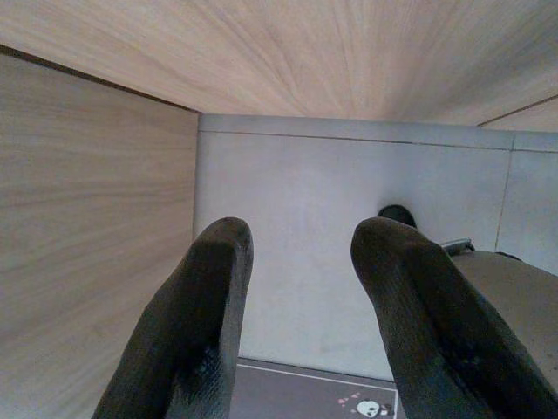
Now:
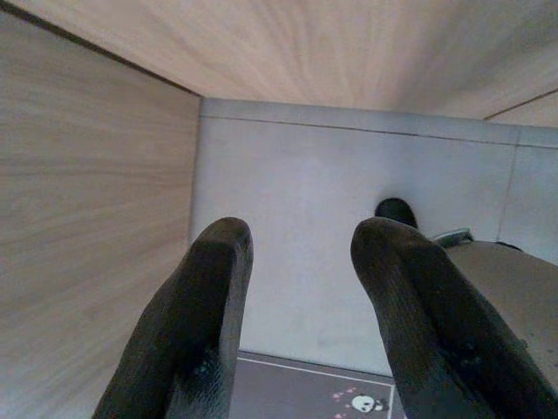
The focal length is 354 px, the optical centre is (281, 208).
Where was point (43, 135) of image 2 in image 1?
[45, 165]
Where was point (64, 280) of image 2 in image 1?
[70, 300]
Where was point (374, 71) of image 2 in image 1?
[360, 89]
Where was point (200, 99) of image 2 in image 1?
[199, 115]
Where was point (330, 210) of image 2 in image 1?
[329, 219]
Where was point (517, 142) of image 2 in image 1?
[512, 147]
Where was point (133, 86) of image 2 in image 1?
[131, 110]
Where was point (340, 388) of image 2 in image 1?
[345, 394]
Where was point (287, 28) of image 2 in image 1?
[268, 59]
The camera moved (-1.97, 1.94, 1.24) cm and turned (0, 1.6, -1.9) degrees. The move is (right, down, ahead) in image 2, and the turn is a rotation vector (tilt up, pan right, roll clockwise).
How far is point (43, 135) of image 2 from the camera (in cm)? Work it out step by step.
Same point in image 1: (45, 165)
Lens distortion: small
With the camera's turn undone = (45, 165) rotated by (0, -1.6, 1.9) degrees = (32, 156)
Disparity in y = 156 − 135 = 21 px
Pixels from centre = 156 − 208 = -52 px
Depth = (focal length × move down − pixels from centre × move ahead) / disparity = (354 × 1.94 − (-52) × 1.24) / 21 = (686.76 − (-64.48)) / 21 = 751.24 / 21 = 35.8 cm
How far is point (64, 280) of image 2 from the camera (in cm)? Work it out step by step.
Same point in image 1: (70, 300)
Lens distortion: small
With the camera's turn undone = (70, 300) rotated by (0, -1.6, 1.9) degrees = (53, 294)
Disparity in y = 294 − 280 = 14 px
Pixels from centre = 294 − 208 = 86 px
Depth = (focal length × move down − pixels from centre × move ahead) / disparity = (354 × 1.94 − 86 × 1.24) / 14 = (686.76 − 106.64) / 14 = 580.12 / 14 = 41.4 cm
